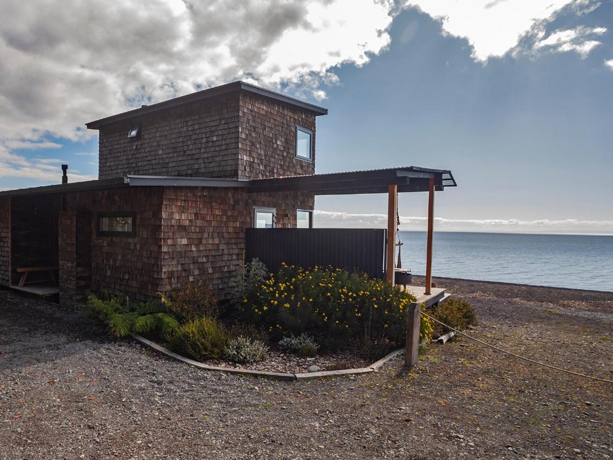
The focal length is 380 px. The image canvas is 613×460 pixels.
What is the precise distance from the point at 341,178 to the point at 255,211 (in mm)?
3764

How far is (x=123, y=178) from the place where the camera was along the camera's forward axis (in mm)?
8121

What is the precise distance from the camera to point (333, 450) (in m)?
4.21

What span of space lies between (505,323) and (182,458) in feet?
36.4

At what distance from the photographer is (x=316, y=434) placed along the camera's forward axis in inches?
179

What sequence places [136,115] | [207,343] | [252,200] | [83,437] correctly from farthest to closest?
[136,115], [252,200], [207,343], [83,437]

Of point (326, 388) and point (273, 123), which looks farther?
point (273, 123)

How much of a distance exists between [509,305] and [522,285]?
293 inches

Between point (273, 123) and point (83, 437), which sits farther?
point (273, 123)

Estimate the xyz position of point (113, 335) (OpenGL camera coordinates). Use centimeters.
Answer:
(-426, -231, -797)

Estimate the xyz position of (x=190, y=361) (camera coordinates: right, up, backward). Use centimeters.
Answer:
(-211, -239, -671)

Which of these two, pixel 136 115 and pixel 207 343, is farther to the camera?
pixel 136 115

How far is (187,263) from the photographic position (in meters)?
9.88

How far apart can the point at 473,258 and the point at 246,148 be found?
7103cm

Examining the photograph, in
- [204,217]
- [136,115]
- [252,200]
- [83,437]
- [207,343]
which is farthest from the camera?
[136,115]

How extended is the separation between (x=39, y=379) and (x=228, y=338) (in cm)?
321

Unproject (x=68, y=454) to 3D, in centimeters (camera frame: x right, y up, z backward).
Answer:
(-251, -236, -374)

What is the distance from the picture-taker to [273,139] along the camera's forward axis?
14051 mm

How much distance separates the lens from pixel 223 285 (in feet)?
36.2

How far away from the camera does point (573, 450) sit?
457cm

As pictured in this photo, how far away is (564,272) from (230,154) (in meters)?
51.1

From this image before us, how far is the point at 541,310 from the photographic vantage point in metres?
14.9

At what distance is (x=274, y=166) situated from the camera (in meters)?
14.1
